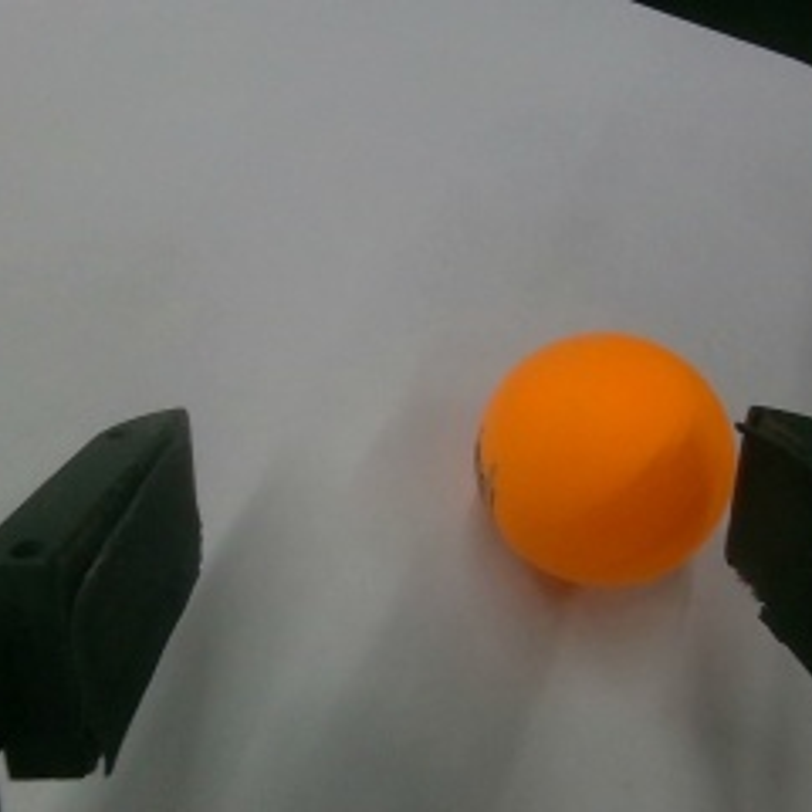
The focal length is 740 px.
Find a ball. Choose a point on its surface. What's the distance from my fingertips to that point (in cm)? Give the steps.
Where the fingertips would meet: pixel (451, 455), depth ≈ 11.4 cm
Ball: pixel (607, 458), depth ≈ 10.2 cm
Forward = object depth - fingertip depth = 10.2 - 11.4 = -1.2 cm
Right of the fingertips ≈ 2.1 cm
Down from the fingertips ≈ 0.0 cm
Total distance = √(forward² + right² + down²) = √((-1.2)² + 2.1² + 0.0²) = 2.4 cm
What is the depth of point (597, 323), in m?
0.169
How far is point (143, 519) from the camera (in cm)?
7.8
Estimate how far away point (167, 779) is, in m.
0.100
